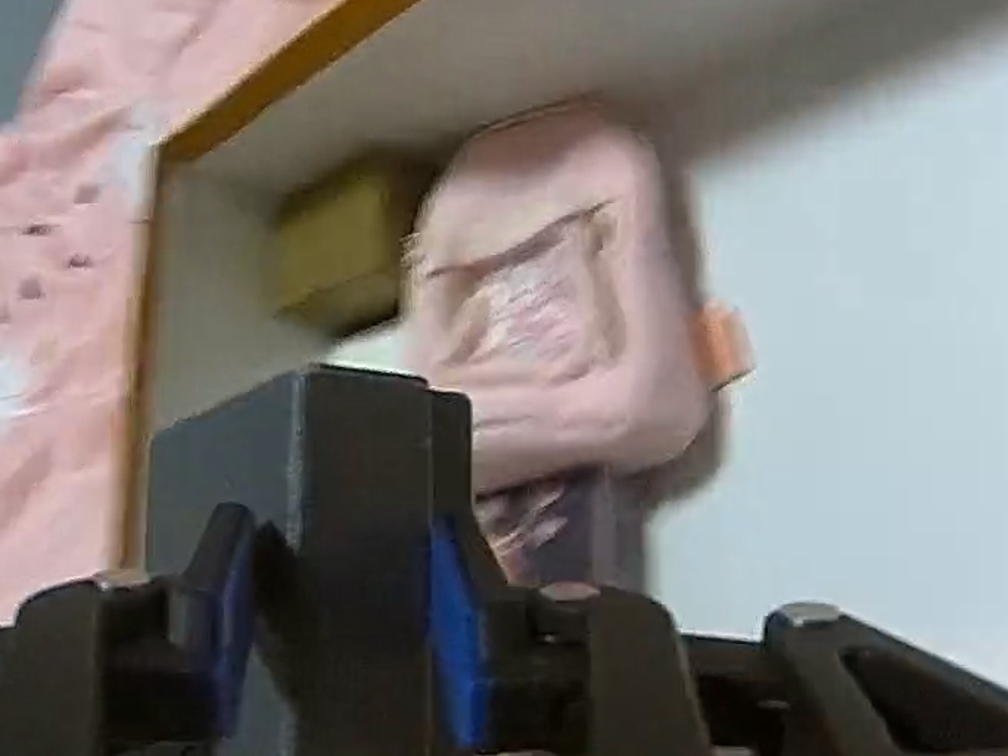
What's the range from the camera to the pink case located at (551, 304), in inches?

12.6

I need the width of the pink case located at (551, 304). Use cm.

8.8

